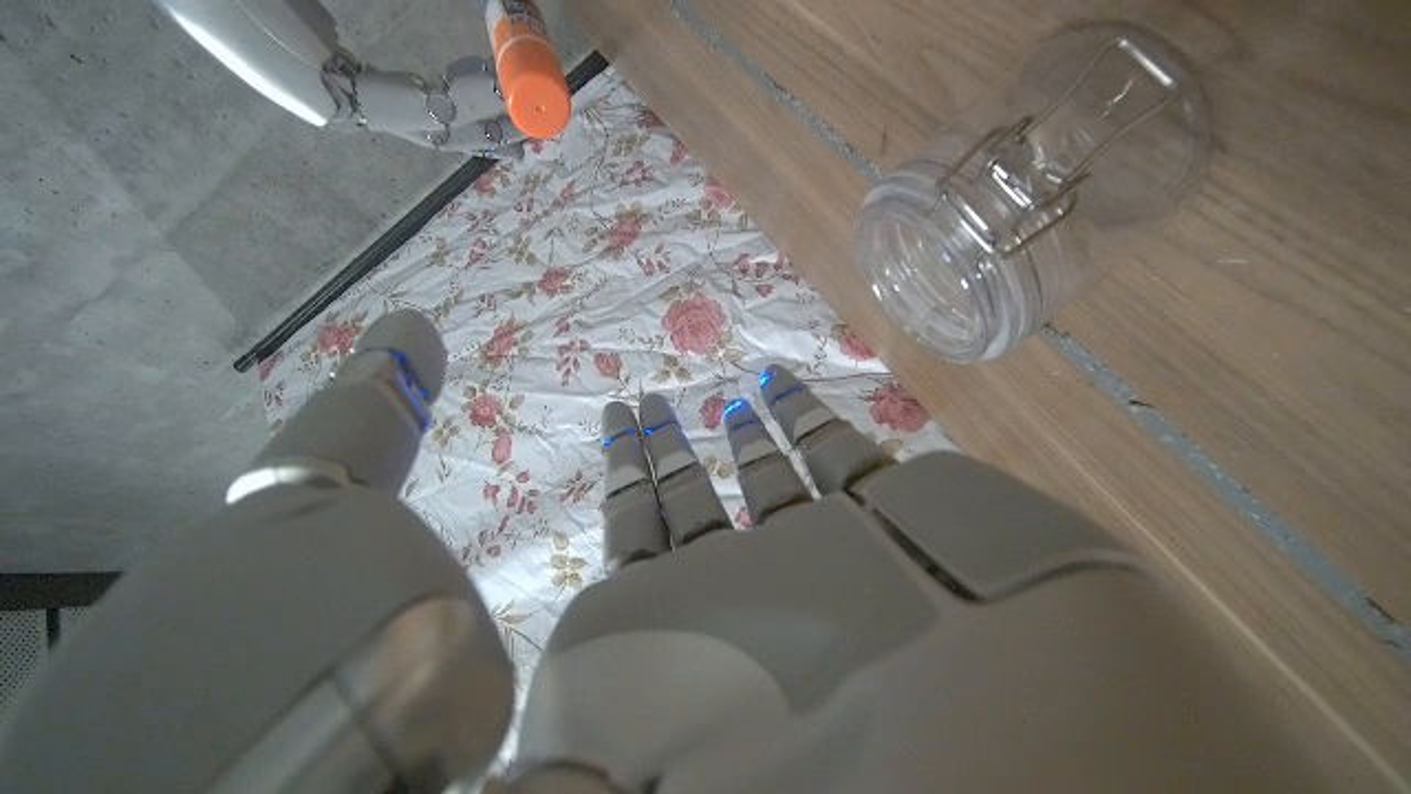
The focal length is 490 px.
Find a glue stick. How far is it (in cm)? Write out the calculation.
Pixel: (523, 69)
Edge pixels: (497, 76), (556, 58)
Apparent size = sqrt((556 - 497)^2 + (76 - 58)^2) = 62 px
Actual size ≈ 2.4 cm
Depth = focal length * actual size / apparent size = 490 * 2.4 / 62 = 19.0 cm
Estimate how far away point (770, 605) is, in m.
0.059
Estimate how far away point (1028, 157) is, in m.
0.146
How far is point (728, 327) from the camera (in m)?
0.635
